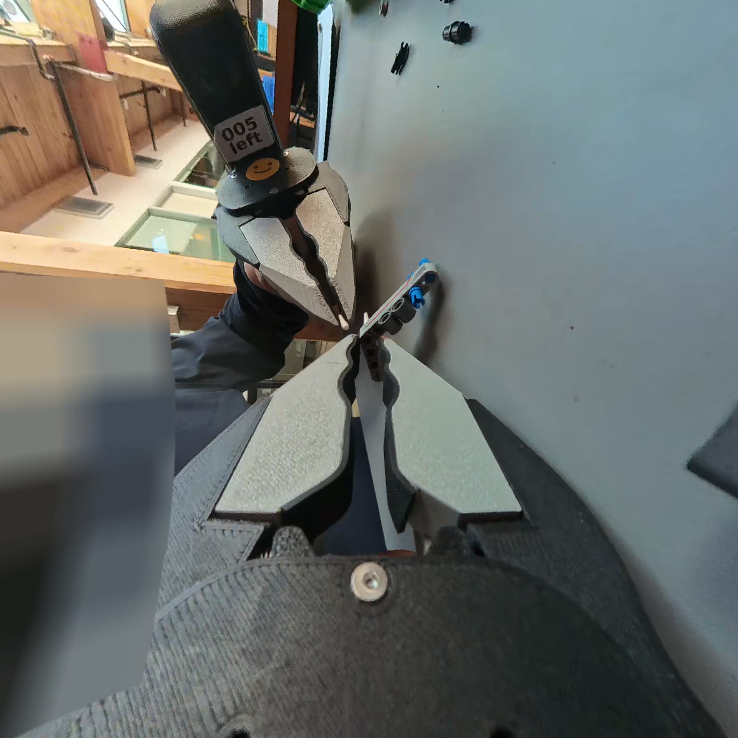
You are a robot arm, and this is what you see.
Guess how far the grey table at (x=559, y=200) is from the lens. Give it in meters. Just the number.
0.078

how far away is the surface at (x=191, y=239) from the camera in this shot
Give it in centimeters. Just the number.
395.4

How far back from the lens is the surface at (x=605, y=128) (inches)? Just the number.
2.7

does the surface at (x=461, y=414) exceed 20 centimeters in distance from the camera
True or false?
false

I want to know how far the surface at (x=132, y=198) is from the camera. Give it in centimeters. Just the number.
398.5

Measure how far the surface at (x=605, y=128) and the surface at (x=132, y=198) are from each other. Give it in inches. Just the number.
213.8

